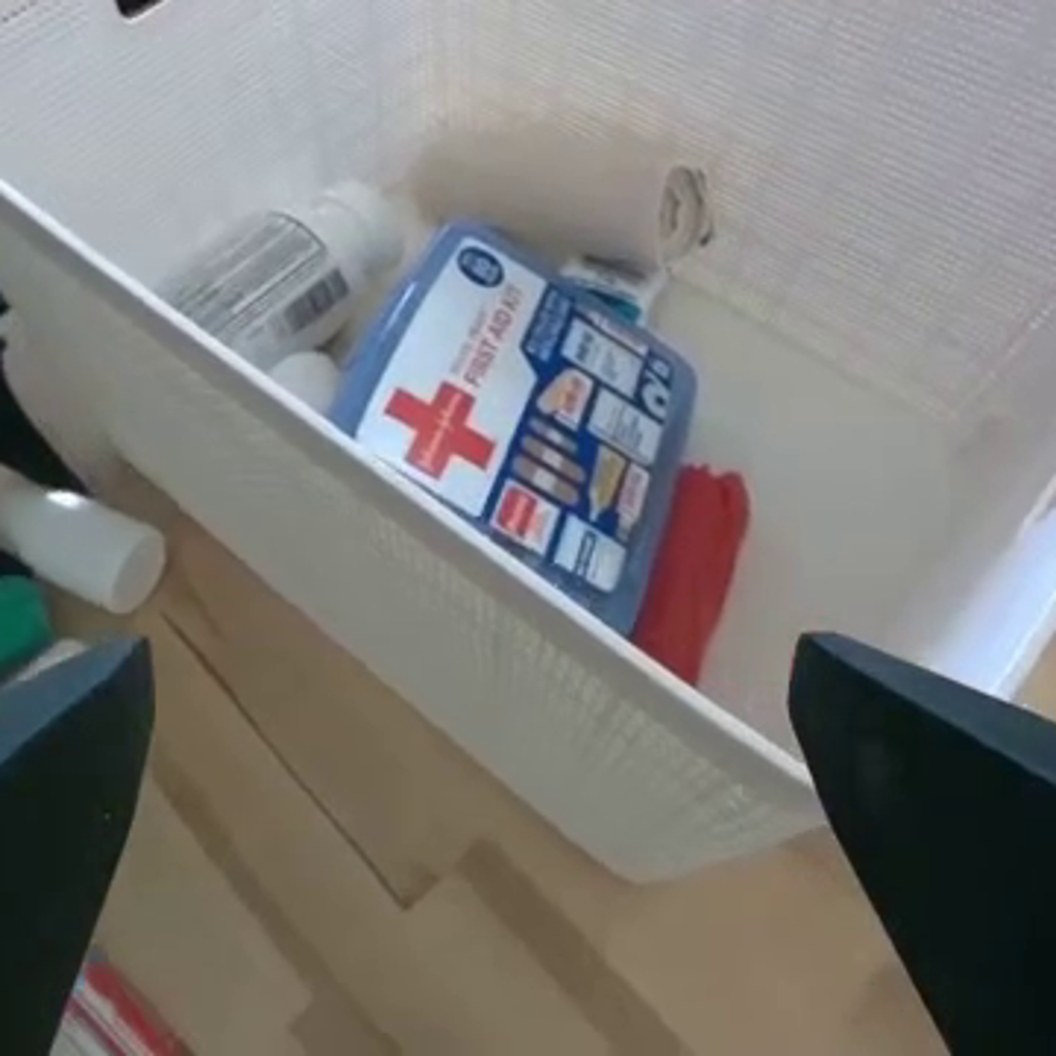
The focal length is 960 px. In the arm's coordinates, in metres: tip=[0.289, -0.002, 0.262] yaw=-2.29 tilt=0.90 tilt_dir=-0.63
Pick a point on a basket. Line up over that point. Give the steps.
Basket: at (1022, 174)
Spot straight below the gripper: (524, 966)
Gap right in the picture ≈ 0.193 m
Gap up in the picture ≈ 0.244 m
Picture right, in the arm's axes = (cos(yaw), sin(yaw)) = (cos(-2.29), sin(-2.29)) = (-0.659, -0.752)
Picture up, in the arm's axes = (-sin(yaw), cos(yaw)) = (0.752, -0.659)
Move = gap right × picture right + gap up × picture up = 0.193 × (-0.659, -0.752) + 0.244 × (0.752, -0.659) = (0.056, -0.306) m
New position = tip + move = (0.289, -0.002) + (0.056, -0.306) = (0.345, -0.308) m
Distance to move = √(0.056² + (-0.306)²) = 0.311 m
Lined up already (within 0.02 m)? 0.311 ≥ 0.02, so no
